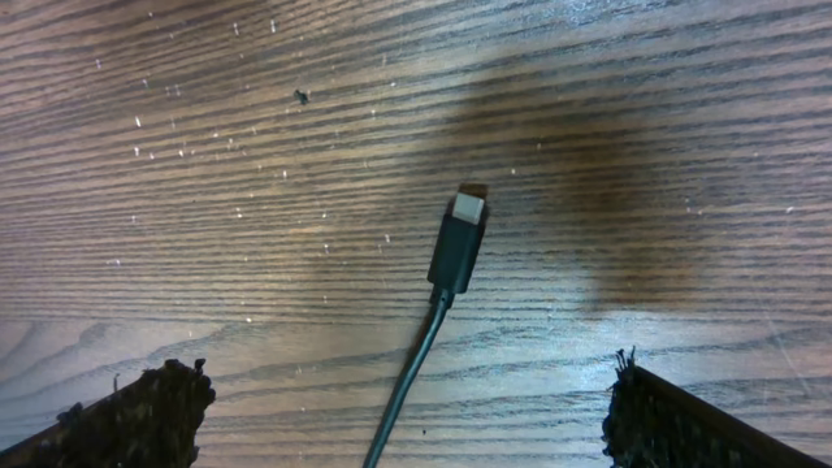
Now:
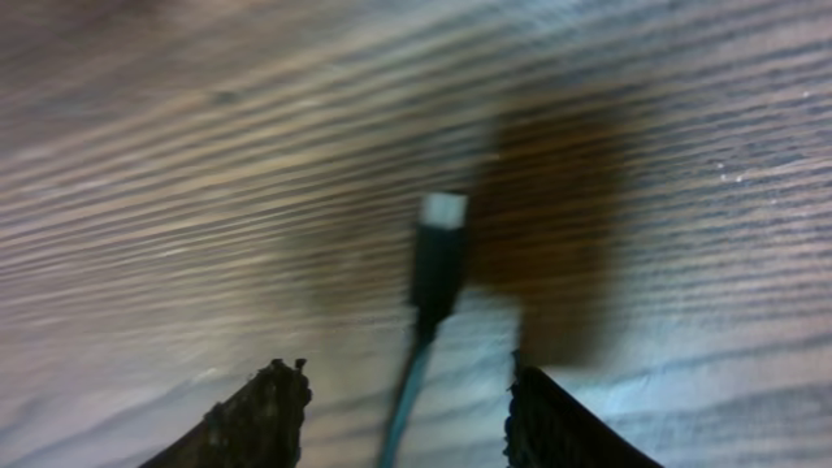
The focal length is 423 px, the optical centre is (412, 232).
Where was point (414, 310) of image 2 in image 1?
[429, 287]
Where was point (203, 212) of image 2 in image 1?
[269, 187]
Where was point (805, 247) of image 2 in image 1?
[747, 271]
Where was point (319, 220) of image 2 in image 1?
[364, 204]
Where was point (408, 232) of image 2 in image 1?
[436, 222]
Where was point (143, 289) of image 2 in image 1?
[209, 243]
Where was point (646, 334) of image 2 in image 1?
[617, 326]
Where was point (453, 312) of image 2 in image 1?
[464, 291]
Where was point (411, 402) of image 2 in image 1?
[420, 361]
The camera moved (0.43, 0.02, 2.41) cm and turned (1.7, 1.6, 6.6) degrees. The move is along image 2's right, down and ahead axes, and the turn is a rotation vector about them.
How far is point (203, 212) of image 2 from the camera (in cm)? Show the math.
Match in image 1: (269, 187)
Lens distortion: small
Without the rotation = (269, 187) rotated by (-1.7, -1.6, -6.6) degrees = (253, 217)
Shift in x = 253 − 203 = 50 px
Pixels from centre = 253 − 412 = -159 px
Depth = (focal length × move right − pixels from centre × move ahead) ÷ shift = (423 × 0.43 − (-159) × 2.41) ÷ 50 = (181.89 − (-383.19)) ÷ 50 = 565.08 ÷ 50 = 11.3 cm
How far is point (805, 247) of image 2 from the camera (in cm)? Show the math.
Match in image 1: (747, 271)
Lens distortion: small
Without the rotation = (747, 271) rotated by (-1.7, -1.6, -6.6) degrees = (732, 245)
Shift in x = 732 − 805 = -73 px
Pixels from centre = 732 − 412 = 320 px
Depth = (focal length × move right − pixels from centre × move ahead) ÷ shift = (423 × 0.43 − 320 × 2.41) ÷ (-73) = (181.89 − 771.2) ÷ (-73) = -589.31 ÷ (-73) = 8.1 cm
